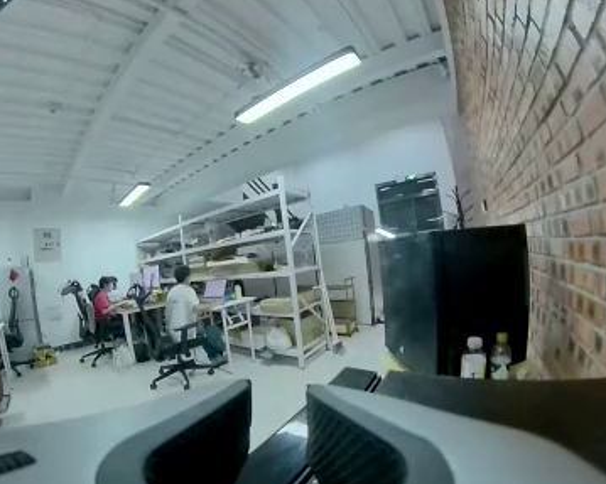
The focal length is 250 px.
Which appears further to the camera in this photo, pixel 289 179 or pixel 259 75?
pixel 289 179

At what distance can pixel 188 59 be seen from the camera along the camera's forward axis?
5.954 ft

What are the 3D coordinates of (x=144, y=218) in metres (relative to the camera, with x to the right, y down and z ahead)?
(-2.966, -0.479, 4.220)

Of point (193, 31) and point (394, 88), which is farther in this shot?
point (394, 88)

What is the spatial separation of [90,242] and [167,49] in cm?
351.6

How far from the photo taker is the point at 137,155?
3.26m

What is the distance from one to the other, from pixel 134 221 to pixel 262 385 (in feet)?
12.39

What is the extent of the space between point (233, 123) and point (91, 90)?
67.78 inches

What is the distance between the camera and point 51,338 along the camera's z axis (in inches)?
107.71

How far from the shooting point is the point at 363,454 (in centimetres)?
6.3

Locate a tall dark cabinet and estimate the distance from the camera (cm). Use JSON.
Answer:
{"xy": [458, 299], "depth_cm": 67.2}

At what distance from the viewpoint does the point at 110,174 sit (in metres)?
3.34

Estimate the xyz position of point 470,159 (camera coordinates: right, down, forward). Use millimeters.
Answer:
(1626, -805, 2230)

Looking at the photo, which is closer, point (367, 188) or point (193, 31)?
point (193, 31)

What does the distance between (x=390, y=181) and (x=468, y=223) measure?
1321 millimetres

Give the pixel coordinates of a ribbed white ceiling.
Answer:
(120, 19)

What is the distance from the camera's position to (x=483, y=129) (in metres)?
1.36

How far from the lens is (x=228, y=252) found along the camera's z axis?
3242 millimetres

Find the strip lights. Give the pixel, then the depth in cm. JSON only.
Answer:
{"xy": [296, 88], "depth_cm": 189.4}

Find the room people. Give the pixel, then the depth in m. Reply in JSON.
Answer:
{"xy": [178, 306], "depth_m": 2.394}

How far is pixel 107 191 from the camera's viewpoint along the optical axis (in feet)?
12.35
